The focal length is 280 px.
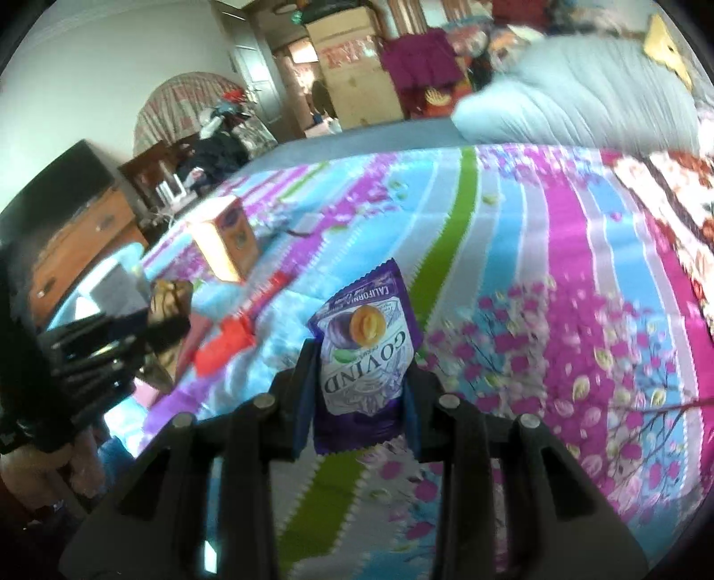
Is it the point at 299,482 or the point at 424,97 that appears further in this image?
the point at 424,97

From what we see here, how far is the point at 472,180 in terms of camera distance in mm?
514

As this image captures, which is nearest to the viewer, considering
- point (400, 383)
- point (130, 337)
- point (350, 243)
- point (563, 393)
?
point (400, 383)

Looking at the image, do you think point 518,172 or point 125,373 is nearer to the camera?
point 125,373

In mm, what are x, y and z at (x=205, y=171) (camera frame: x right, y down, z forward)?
(-1024, -790, 1615)

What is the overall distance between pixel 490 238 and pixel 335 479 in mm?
372

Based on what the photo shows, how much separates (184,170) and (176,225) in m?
1.073

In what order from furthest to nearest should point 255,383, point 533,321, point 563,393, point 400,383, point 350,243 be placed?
point 350,243, point 255,383, point 533,321, point 563,393, point 400,383

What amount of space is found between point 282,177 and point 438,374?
2.718 feet

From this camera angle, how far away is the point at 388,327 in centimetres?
10.6

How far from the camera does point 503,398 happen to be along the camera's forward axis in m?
0.206

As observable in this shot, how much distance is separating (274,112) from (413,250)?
2567 mm

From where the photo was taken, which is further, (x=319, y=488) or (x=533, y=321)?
(x=533, y=321)

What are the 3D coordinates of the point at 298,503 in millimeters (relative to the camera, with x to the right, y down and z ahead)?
(-46, 192, 180)

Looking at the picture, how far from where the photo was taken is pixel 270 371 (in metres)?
0.305

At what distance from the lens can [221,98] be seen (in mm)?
1917

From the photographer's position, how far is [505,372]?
0.224 m

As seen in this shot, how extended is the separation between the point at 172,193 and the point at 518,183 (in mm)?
1877

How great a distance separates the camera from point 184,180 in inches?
61.28

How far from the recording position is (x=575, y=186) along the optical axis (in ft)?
1.308

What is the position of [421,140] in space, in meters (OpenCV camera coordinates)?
(0.229, -0.471, 0.798)

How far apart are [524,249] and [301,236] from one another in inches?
15.46

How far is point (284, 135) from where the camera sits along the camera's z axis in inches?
97.99
